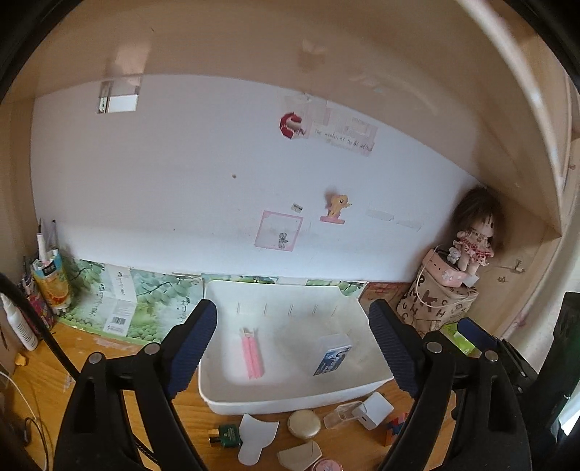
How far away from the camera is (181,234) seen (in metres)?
0.35

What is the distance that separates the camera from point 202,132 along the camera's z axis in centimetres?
27.9

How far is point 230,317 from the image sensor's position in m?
0.44

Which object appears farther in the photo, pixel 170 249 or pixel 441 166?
pixel 441 166

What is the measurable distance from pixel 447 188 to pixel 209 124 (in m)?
0.52

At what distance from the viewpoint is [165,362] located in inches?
2.47

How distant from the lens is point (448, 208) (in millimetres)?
461

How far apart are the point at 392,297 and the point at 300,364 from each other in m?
0.34

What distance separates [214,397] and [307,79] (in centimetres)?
51.3

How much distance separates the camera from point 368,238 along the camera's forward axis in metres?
0.44

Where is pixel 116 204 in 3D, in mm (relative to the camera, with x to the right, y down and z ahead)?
(-298, -64, 291)

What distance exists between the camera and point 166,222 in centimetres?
33.2

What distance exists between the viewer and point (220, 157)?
0.997ft

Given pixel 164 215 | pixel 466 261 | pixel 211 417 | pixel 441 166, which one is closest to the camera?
pixel 211 417

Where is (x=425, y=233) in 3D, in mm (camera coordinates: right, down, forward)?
(333, -22, 479)

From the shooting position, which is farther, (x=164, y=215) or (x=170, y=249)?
(x=170, y=249)

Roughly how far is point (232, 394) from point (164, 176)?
1.191 feet

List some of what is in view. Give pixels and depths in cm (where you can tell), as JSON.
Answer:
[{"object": "blue label", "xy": [332, 354], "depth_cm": 33.2}, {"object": "round gold tin", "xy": [303, 424], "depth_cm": 25.9}, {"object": "green bottle", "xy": [227, 436]}, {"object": "white scoop", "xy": [256, 442]}, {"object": "pink clip", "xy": [253, 353], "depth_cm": 36.7}, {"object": "white bin", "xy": [290, 400], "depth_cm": 24.0}]
